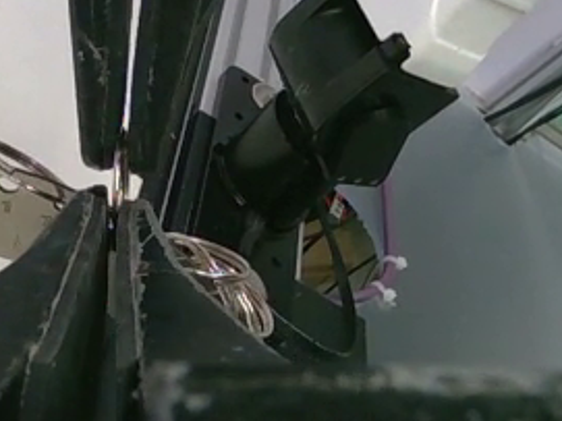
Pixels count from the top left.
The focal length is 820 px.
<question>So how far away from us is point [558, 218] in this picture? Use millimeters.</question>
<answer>Approx. 764mm</answer>
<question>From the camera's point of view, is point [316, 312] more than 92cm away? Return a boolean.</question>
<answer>False</answer>
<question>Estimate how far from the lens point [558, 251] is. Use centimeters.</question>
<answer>Approx. 72.8cm</answer>
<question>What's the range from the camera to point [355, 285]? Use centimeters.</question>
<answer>Approx. 53.2cm</answer>
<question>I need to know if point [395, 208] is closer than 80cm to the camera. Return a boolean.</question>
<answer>True</answer>
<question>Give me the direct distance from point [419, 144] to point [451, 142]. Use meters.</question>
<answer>Approx. 0.048m</answer>
